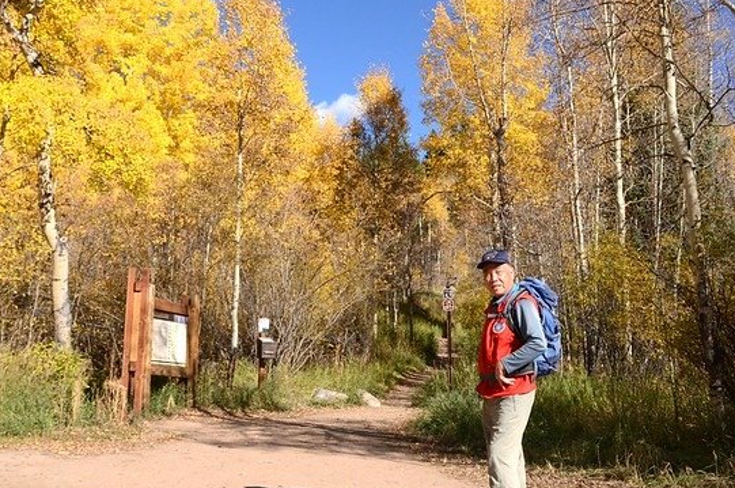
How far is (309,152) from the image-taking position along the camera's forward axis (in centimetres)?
2224

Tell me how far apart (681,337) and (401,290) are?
23.3 meters

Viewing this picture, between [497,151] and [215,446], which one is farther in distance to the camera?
[497,151]

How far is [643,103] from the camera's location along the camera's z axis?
54.2 ft

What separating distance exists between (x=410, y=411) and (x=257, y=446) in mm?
5888

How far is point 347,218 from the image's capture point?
73.4 ft

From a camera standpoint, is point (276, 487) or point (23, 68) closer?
point (276, 487)

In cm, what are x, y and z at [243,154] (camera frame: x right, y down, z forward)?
(-302, -219, 1655)

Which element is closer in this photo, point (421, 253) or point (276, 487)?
point (276, 487)

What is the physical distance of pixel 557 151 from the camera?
17.0 metres

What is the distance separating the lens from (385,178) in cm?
2654

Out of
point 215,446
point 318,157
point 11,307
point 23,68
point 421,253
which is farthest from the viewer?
point 421,253

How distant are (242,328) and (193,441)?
7137 millimetres

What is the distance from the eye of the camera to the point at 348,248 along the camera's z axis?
18.1 m

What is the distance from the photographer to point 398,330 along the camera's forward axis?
2598 cm

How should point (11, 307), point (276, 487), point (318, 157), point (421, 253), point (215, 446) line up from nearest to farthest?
point (276, 487), point (215, 446), point (11, 307), point (318, 157), point (421, 253)

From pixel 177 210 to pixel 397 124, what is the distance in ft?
46.6

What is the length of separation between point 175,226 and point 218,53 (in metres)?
4.20

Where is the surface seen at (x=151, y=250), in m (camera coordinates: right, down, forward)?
(-4.87, 0.15, 15.28)

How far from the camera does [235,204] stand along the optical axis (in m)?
15.8

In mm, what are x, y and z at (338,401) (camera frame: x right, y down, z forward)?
(-611, 3311, 14565)

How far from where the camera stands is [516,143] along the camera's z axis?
732 inches

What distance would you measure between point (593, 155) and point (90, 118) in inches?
444
